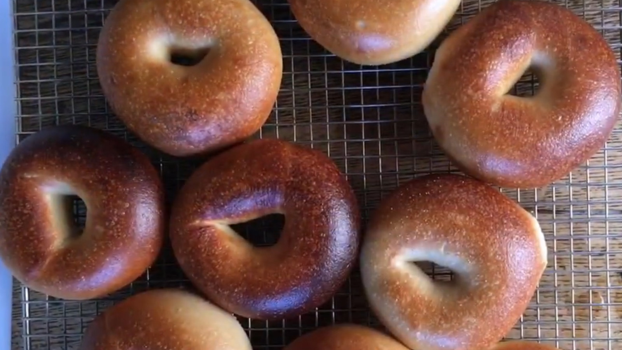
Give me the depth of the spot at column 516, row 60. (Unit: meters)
0.565
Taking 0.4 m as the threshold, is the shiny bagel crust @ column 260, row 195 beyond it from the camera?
yes
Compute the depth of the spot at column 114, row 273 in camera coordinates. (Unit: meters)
0.573
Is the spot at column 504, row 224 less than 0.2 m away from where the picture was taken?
no
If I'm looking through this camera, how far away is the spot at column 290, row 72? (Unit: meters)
0.615
